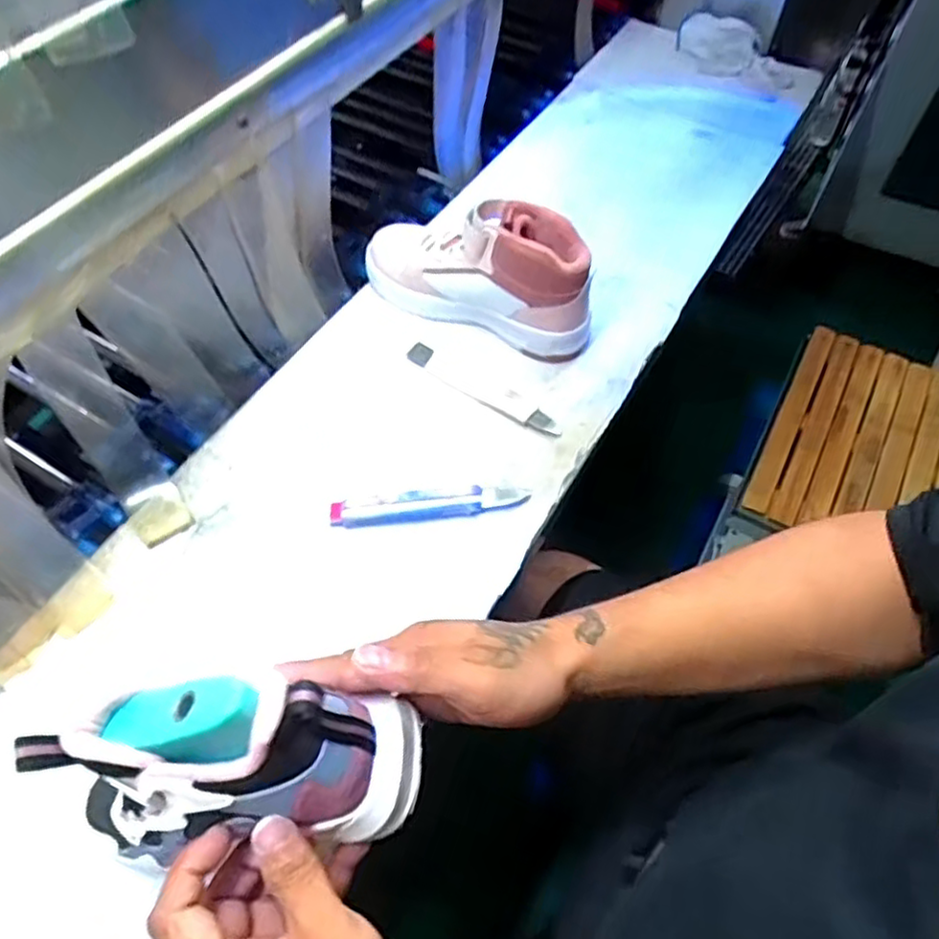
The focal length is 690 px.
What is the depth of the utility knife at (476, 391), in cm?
65.8
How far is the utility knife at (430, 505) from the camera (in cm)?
58.1
